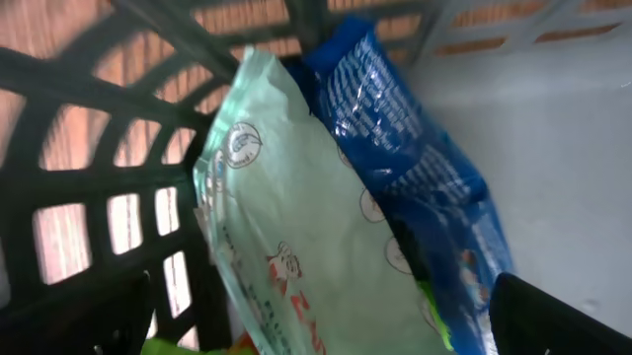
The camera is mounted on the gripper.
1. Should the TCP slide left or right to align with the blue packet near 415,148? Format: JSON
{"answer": "right"}
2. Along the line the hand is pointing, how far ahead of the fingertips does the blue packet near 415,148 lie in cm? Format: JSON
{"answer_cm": 2.7}
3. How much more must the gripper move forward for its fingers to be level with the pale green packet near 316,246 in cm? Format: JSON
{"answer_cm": 0.7}
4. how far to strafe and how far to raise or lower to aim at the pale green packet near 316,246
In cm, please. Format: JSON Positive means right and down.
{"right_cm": 0.1, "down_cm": -1.1}
